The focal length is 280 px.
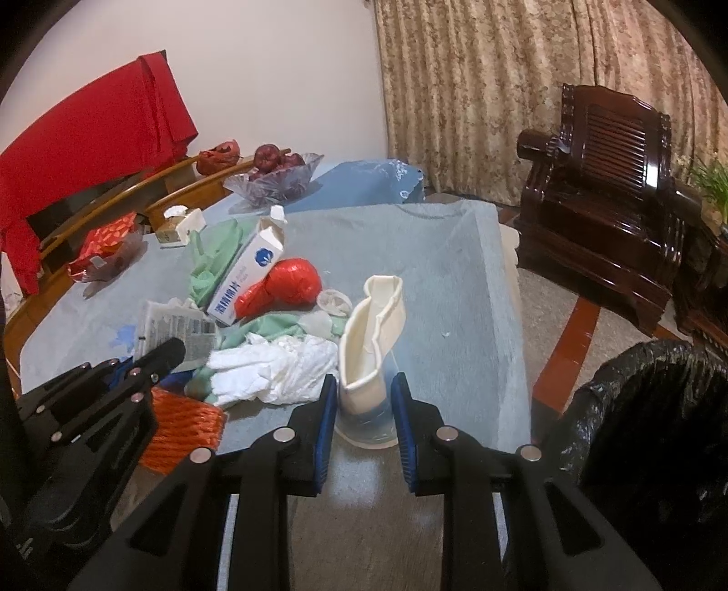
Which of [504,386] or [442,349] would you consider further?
[442,349]

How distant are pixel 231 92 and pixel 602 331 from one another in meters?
2.271

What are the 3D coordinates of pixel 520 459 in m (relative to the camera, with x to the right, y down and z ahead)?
(0.043, 0.042, 0.061)

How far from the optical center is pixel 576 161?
1.020m

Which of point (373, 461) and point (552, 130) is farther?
point (552, 130)

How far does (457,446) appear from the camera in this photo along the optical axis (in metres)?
0.070

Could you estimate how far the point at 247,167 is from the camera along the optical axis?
3.978 feet

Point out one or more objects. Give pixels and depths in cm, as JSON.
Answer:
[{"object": "red plastic bag", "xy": [287, 287], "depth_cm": 25.6}]

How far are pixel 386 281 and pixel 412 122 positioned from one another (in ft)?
7.867

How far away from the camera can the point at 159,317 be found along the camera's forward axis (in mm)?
140

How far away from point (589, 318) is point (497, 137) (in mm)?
1438

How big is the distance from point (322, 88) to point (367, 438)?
227.1 centimetres

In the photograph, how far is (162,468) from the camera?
0.136 m

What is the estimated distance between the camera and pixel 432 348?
0.694 ft

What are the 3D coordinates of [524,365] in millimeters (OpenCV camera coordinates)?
(111, 38, 168)

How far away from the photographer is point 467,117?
5.195ft

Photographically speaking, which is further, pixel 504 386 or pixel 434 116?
pixel 434 116

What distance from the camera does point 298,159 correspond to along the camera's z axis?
2.053 feet
